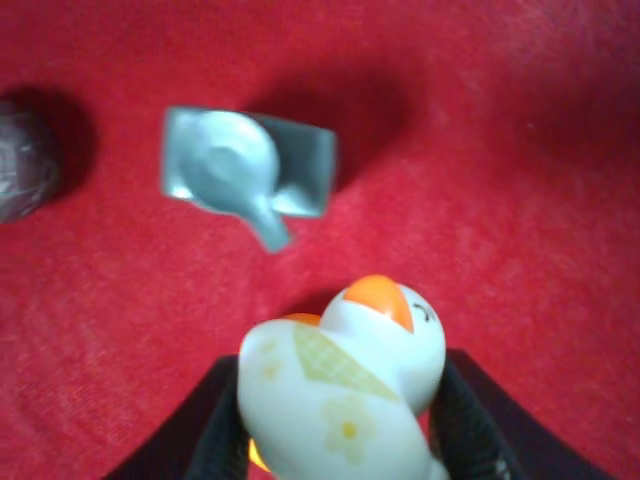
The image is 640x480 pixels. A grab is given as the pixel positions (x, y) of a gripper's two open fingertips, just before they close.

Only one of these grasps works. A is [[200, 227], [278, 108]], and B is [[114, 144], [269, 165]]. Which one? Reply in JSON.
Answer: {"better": "A", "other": "finger_hits_object"}

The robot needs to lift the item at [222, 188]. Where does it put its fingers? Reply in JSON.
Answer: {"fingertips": [[158, 86], [301, 255]]}

